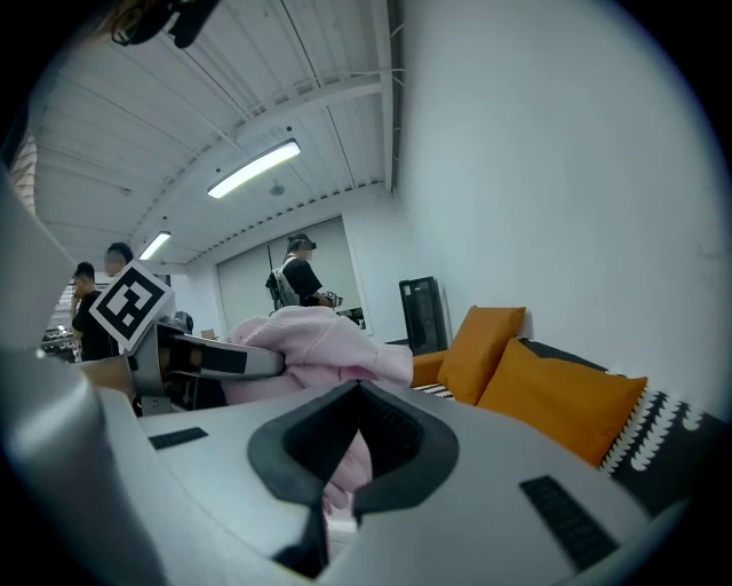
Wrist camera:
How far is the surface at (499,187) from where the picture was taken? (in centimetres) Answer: 61
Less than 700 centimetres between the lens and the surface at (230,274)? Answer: yes
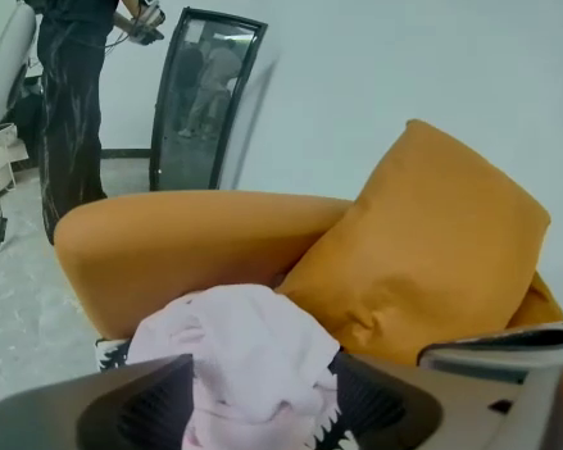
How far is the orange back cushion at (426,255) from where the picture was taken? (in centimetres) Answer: 23
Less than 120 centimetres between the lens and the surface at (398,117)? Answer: yes
